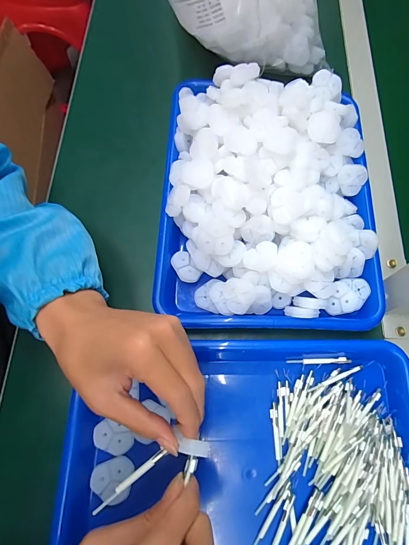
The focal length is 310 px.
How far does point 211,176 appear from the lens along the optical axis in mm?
345

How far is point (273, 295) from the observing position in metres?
0.34

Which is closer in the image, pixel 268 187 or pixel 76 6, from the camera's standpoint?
pixel 268 187

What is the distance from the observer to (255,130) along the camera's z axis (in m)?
0.36

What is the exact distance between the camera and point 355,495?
10.22 inches

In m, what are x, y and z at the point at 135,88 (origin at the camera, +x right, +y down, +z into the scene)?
(-0.090, -0.267, 0.494)

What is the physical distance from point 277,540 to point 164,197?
358mm

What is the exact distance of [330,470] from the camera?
0.27 metres

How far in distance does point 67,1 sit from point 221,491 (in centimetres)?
111.0

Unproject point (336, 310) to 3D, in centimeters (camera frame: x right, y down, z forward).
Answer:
(15.2, 4.4, 32.9)

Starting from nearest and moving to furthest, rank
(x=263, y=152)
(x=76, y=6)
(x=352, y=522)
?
(x=352, y=522), (x=263, y=152), (x=76, y=6)

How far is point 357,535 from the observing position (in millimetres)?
257

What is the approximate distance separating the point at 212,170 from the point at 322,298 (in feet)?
0.60

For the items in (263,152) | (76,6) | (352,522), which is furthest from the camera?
(76,6)

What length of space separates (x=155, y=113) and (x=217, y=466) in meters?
0.45

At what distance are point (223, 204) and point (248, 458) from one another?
25.6 centimetres

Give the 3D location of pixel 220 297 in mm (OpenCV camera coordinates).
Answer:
(23, 28, 330)

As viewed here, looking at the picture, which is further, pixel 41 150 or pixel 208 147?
pixel 41 150

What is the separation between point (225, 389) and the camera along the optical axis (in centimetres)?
32.2

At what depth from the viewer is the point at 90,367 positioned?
0.23 m

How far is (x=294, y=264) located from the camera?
302 mm

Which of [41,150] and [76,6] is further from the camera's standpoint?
[41,150]

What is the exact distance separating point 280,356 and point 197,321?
0.10 metres
